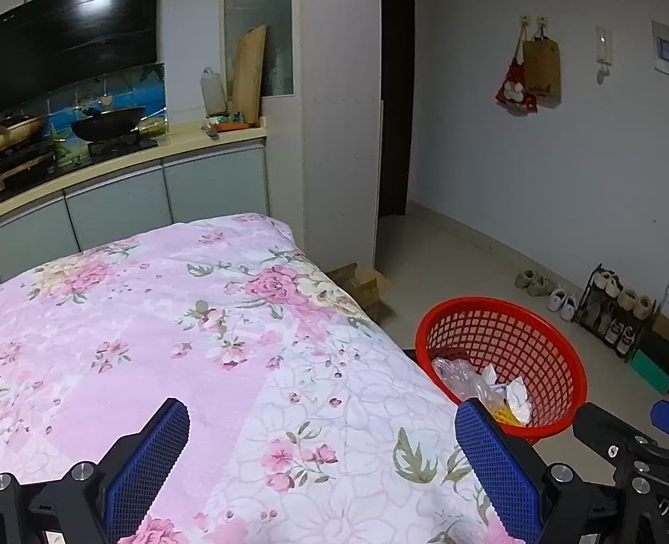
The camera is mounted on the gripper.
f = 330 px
the spot at pixel (448, 406) z distance from camera ... 0.236 m
the spot at pixel (216, 152) depth from viewpoint ... 1.078 m
the spot at pixel (559, 430) z-depth ... 0.227 m
depth of the spot at pixel (275, 157) ... 1.132 m
camera proximity the spot at pixel (46, 364) vs the spot at pixel (421, 539) ... The spot at pixel (421, 539)
the spot at pixel (106, 92) z distance from camera ... 1.118 m
Distance (the spot at pixel (275, 157), the spot at pixel (448, 406)) ... 1.075 m
